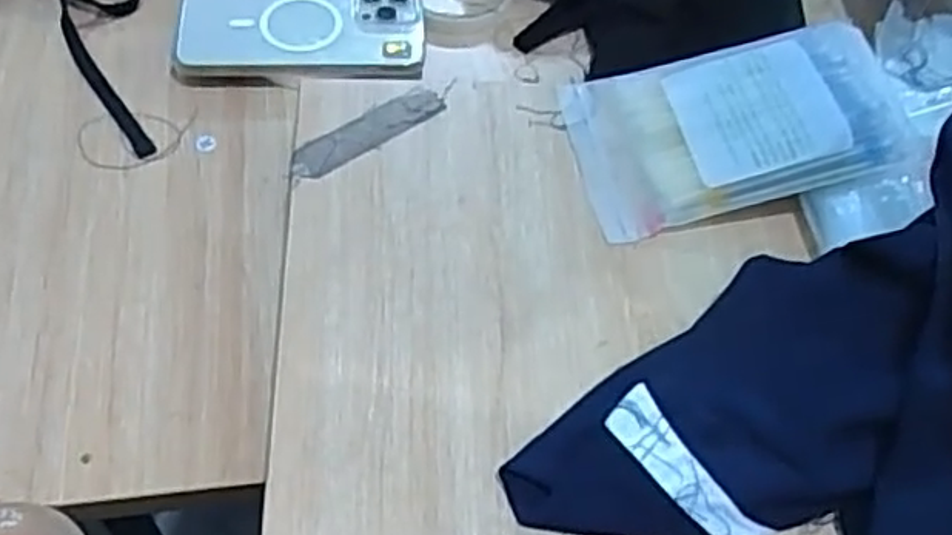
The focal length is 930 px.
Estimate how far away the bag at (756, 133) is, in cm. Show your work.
Edges: (579, 173), (891, 82)
Real span ≈ 18.7 cm
Span in pixels = √((891 - 579)² + (173 - 82)²) = 325 px
Depth = focal length × real span / span in pixels = 930 × 18.7 / 325 = 53.5 cm
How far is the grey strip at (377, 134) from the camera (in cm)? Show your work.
Edges: (290, 172), (444, 94)
Real span ≈ 10.0 cm
Span in pixels = √((444 - 290)² + (172 - 94)²) = 173 px
Depth = focal length × real span / span in pixels = 930 × 10.0 / 173 = 53.8 cm
